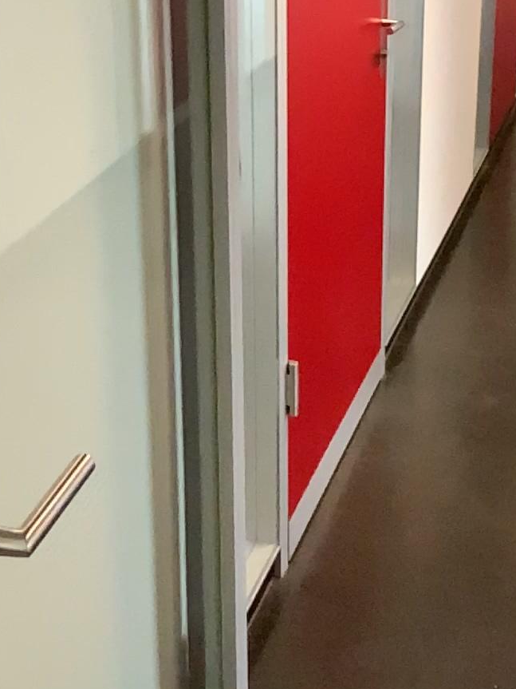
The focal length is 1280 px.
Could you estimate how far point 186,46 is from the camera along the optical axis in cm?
165

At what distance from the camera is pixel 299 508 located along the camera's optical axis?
2.94m

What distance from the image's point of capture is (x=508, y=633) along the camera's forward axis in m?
2.61

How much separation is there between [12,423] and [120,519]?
381 mm

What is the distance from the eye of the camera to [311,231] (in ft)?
8.92

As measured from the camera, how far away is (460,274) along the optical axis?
436 cm

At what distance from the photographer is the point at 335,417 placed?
316cm

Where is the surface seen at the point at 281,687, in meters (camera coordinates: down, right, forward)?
(0.64, 0.05, 2.50)

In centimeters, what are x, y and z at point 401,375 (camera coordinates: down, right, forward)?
(9, 41, 367)

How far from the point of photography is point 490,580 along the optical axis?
2789mm

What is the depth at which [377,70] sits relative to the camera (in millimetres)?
3185

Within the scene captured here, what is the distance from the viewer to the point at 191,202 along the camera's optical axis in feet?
5.75

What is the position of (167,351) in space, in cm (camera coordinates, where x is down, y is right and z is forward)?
(1, -13, 183)
